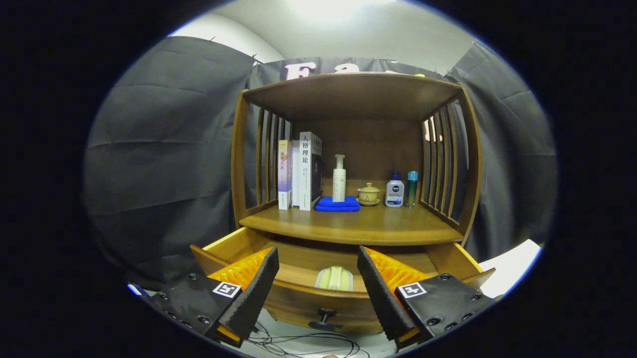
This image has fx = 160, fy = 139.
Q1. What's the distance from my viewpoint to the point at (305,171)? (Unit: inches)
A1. 19.0

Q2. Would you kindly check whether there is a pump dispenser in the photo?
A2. Yes, there is a pale pump dispenser in the photo.

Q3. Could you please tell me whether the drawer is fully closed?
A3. No, the drawer is pulled open.

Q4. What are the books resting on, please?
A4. A wooden shelf.

